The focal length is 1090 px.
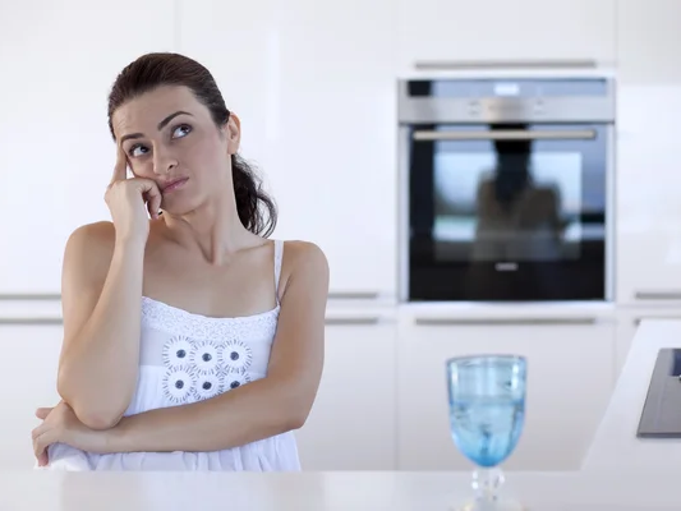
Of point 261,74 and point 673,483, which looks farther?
point 261,74

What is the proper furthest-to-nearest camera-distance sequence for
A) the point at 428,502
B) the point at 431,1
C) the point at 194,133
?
1. the point at 431,1
2. the point at 194,133
3. the point at 428,502

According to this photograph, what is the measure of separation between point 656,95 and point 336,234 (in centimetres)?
106

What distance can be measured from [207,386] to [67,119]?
2.00 metres

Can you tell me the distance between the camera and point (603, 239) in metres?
3.38

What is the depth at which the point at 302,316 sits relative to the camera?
1696 millimetres

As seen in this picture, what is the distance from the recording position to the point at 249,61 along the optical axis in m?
3.36

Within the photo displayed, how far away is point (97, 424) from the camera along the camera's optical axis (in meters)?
1.49

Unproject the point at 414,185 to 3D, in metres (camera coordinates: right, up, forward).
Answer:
(0.23, 0.22, 3.38)

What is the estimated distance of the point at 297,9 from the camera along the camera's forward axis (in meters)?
3.34

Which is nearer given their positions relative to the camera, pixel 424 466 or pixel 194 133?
pixel 194 133

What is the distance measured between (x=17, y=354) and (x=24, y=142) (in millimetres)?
659

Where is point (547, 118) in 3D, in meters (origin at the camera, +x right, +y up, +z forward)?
(0.64, 0.42, 3.36)

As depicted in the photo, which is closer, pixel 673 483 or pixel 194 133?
pixel 673 483

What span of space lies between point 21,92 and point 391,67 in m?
1.15

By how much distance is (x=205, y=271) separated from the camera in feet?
5.71

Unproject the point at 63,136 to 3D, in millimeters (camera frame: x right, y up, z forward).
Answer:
(-861, 371, 3386)

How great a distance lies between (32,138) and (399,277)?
122 centimetres

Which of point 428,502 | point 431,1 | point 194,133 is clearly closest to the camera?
point 428,502

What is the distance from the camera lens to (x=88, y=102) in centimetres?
338

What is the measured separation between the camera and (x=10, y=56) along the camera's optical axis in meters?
3.39

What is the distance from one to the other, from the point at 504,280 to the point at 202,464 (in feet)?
6.67

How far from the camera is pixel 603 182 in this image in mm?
3368
